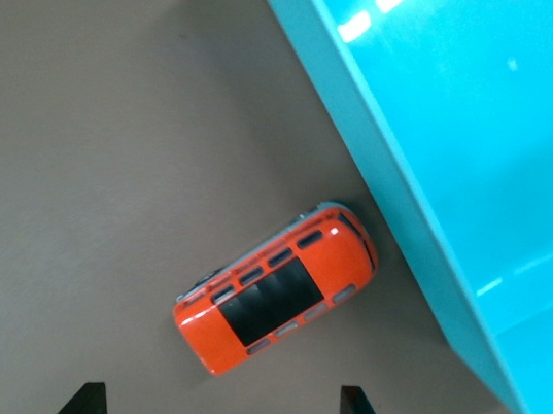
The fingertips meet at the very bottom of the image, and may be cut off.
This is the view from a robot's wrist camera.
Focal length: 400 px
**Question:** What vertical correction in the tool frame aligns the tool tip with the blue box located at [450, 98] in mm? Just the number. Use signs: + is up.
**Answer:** 142

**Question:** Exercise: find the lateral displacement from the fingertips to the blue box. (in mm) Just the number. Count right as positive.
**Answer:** 133

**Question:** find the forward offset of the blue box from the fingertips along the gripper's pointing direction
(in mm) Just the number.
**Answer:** 95

